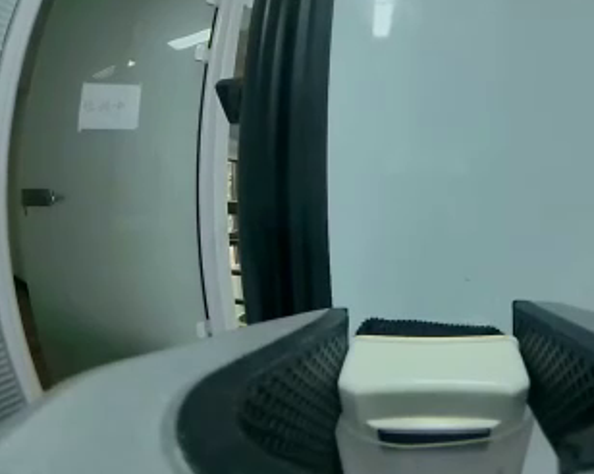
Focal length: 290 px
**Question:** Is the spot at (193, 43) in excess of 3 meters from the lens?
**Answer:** Nope.

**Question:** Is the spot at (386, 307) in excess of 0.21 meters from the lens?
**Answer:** Nope.

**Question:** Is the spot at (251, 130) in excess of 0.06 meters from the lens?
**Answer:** Yep.

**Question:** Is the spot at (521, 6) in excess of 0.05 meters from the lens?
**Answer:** Yep.

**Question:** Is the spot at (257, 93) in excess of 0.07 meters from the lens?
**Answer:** Yep.

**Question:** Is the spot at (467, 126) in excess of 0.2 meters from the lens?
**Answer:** Nope.

